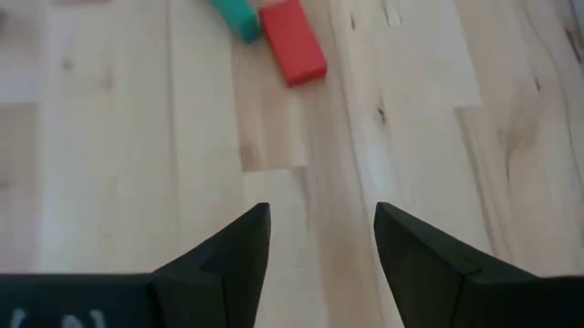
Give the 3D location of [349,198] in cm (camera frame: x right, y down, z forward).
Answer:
(3.7, 2.2, 19.7)

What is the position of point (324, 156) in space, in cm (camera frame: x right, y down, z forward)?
(2.0, -0.6, 20.3)

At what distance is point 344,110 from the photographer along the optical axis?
8.27 inches

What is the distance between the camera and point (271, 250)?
0.190 meters

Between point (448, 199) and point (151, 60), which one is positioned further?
point (151, 60)

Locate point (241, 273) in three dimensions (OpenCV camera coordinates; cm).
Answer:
(-1.3, 2.6, 6.8)

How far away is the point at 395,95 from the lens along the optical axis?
21.3 cm

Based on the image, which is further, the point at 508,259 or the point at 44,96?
the point at 44,96

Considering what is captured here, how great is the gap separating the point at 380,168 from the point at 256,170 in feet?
0.280

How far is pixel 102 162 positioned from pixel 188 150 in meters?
0.060

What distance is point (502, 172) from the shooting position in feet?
0.659

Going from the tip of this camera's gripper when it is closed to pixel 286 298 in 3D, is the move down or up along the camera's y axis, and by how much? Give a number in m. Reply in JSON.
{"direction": "down", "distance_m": 0.066}

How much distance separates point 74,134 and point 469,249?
0.245 metres

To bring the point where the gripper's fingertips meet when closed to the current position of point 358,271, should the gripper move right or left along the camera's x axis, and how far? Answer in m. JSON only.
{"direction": "right", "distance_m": 0.030}

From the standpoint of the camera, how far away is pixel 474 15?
22.6 centimetres

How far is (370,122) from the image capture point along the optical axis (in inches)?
8.20

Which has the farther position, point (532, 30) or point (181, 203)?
point (532, 30)

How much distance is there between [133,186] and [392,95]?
0.193 m

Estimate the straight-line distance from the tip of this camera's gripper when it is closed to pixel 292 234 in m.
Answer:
0.088

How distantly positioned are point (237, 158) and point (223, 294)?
0.495ft

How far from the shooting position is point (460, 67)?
8.55 inches

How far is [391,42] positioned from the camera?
0.221 m

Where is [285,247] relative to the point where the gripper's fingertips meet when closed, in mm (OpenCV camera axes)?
(-17, 35, 81)

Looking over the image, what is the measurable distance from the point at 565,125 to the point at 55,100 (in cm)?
37.0

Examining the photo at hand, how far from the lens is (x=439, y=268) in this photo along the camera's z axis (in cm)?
6.4
